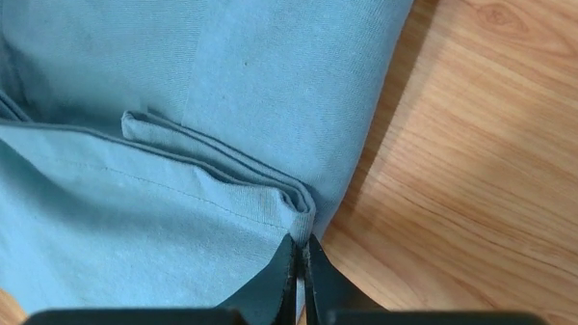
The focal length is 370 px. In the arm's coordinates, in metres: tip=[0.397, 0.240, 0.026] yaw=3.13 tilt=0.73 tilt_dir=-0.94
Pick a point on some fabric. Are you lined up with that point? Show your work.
Fabric: pixel (187, 106)
Where the gripper would land if lowered vertically: (306, 243)
Error right in the picture ≈ -0.053 m
Error up in the picture ≈ 0.053 m
Picture right, in the arm's axes = (cos(yaw), sin(yaw)) = (cos(3.13), sin(3.13)) = (-1.000, 0.012)
Picture up, in the arm's axes = (-sin(yaw), cos(yaw)) = (-0.012, -1.000)
Move = error right × picture right + error up × picture up = -0.053 × (-1.000, 0.012) + 0.053 × (-0.012, -1.000) = (0.052, -0.054) m
Goal = tip + move = (0.397, 0.240) + (0.052, -0.054) = (0.449, 0.186) m
Distance to move = √(0.052² + (-0.054)²) = 0.075 m
Lined up (within 0.02 m)? 0.075 ≥ 0.02, so no
